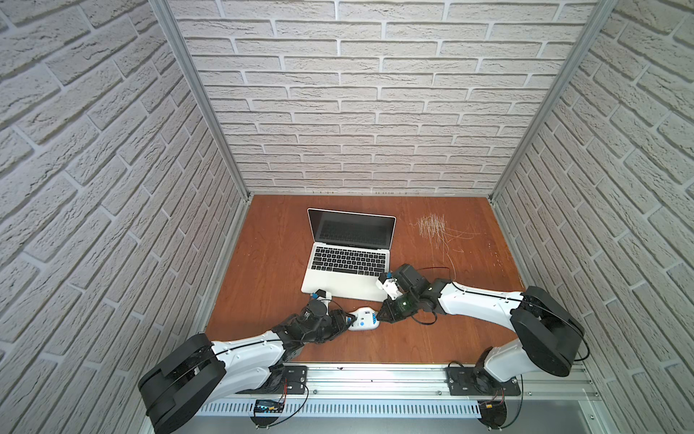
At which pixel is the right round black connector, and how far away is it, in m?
(493, 413), 0.712 m
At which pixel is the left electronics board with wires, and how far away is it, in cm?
(261, 406), 73.7 cm
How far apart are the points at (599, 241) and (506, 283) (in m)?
0.32
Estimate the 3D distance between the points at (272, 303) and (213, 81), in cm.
77.5
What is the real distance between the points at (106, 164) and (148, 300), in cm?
35.3
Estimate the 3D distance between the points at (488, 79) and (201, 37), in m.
0.91
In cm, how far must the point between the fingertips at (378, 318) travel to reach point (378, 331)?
4.4
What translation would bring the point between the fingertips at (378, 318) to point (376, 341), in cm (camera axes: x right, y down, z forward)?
-0.5, 6.9, -0.9
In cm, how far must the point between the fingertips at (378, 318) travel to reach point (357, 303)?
9.9
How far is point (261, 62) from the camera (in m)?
0.83
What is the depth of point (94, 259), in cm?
54.5
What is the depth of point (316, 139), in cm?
104.7
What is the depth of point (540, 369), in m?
0.47
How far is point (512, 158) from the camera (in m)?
1.09
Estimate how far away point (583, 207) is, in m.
0.78
